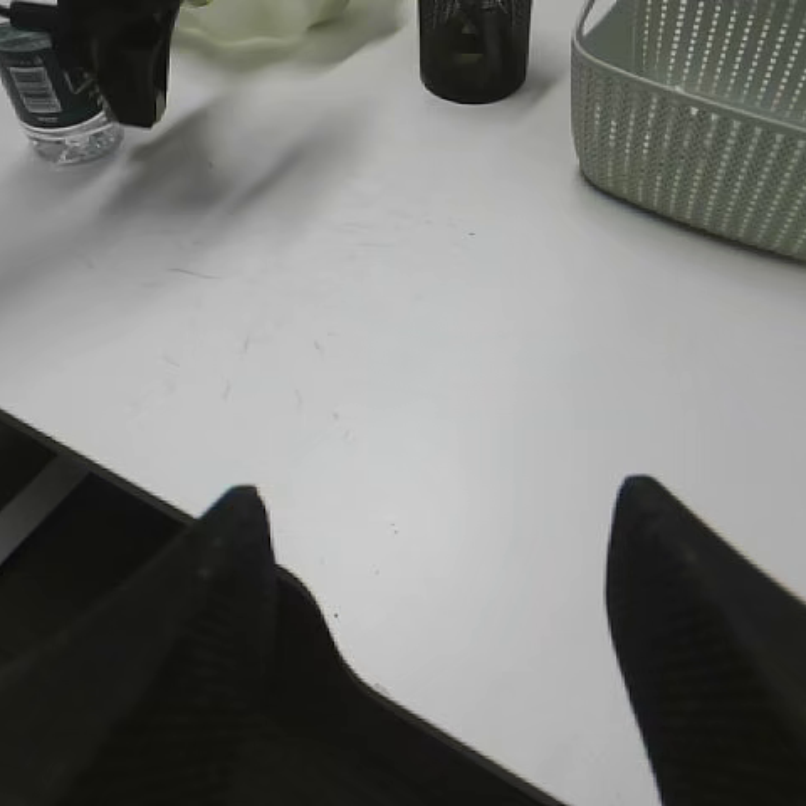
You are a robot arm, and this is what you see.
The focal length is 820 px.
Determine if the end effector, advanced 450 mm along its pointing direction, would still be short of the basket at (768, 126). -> No.
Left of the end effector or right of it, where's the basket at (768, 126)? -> right
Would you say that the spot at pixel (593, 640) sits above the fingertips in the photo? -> No.
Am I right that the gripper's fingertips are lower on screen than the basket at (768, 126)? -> Yes.
